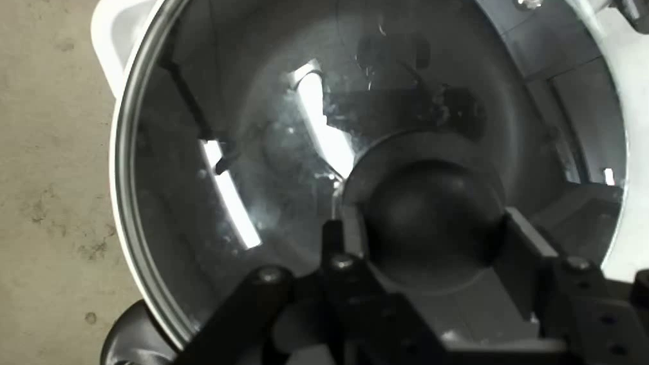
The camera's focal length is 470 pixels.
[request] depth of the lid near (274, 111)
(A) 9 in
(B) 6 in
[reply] (A)
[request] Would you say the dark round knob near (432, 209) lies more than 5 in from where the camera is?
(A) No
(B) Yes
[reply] (B)
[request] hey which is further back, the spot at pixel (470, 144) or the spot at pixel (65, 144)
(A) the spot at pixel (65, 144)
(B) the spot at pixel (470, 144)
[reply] (A)
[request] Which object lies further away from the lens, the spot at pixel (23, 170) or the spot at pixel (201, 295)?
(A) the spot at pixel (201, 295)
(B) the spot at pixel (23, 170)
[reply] (B)
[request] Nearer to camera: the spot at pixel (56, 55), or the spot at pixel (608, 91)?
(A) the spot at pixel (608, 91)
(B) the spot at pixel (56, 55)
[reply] (A)
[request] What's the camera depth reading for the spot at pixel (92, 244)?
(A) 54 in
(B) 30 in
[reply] (A)
